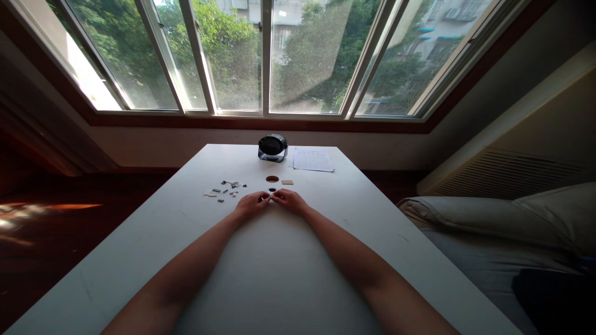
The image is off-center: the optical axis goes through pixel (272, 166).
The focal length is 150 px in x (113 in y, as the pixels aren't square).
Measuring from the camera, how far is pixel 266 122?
1.37 meters

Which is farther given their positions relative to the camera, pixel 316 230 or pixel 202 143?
pixel 202 143

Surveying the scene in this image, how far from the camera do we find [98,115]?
144.8cm

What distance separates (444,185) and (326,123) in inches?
64.24

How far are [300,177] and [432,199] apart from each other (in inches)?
36.09

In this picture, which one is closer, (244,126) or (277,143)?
(277,143)

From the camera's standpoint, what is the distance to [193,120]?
137.7 cm

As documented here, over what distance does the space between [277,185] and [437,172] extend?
7.034 ft

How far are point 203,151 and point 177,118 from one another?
2.588 ft

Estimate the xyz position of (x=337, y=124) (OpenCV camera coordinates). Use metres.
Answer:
(0.630, -0.546, 1.406)

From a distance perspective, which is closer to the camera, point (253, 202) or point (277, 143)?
point (253, 202)

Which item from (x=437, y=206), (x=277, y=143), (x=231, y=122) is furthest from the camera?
(x=231, y=122)

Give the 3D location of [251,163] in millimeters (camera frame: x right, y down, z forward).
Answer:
(-114, -21, 804)

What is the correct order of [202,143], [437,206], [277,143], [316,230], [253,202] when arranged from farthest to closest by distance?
[202,143]
[437,206]
[277,143]
[253,202]
[316,230]

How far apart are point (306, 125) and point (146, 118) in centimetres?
154.9

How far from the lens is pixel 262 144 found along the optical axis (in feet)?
2.50

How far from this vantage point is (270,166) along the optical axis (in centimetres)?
78.3

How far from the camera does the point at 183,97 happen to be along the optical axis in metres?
1.22

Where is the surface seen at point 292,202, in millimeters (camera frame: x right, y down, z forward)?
(65, 151, 466)

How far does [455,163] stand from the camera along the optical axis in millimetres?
1502

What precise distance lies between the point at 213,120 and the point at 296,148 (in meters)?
0.93

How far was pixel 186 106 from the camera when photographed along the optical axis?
1276 mm

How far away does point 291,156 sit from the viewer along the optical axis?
2.828 feet
